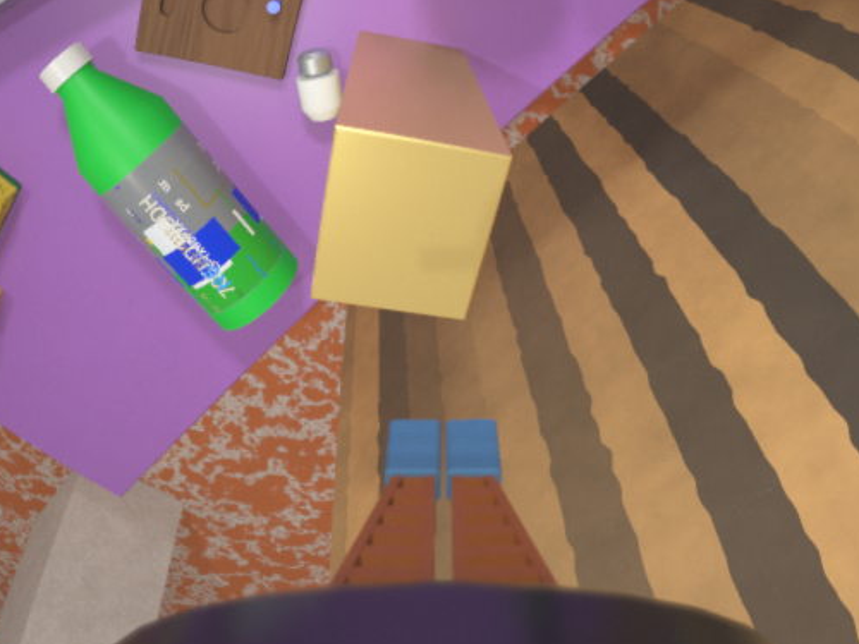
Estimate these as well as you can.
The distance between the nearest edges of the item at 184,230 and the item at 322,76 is 58 mm.
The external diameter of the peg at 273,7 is 7 mm.
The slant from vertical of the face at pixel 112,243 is 90 deg.
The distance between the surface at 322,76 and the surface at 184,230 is 112 mm.
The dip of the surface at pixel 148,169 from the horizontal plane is 29 deg.
